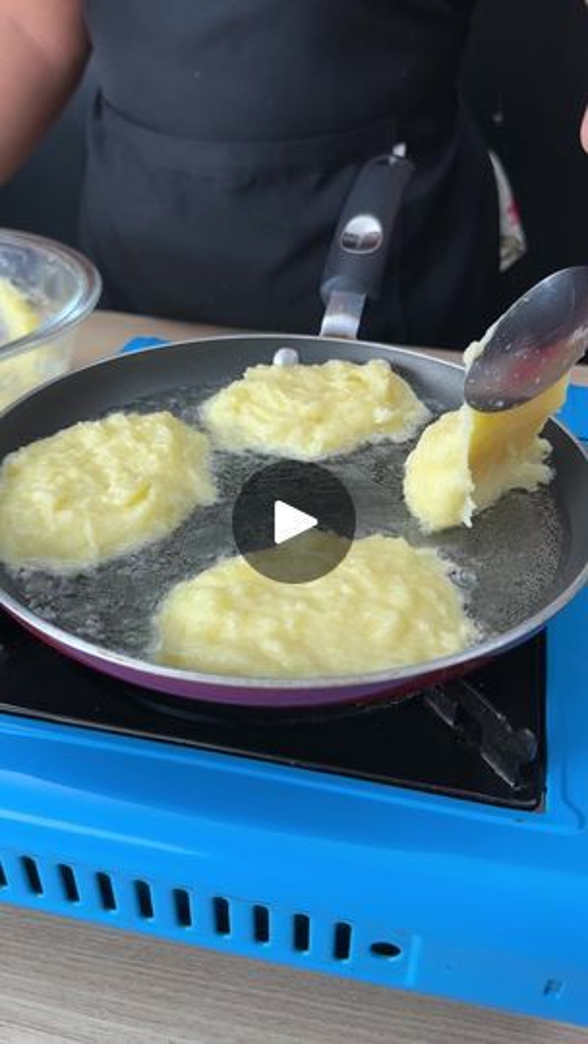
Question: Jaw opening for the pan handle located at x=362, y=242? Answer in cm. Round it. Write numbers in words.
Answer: Three centimetres

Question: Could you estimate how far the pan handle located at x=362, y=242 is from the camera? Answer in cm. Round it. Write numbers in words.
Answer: Eighty-one centimetres

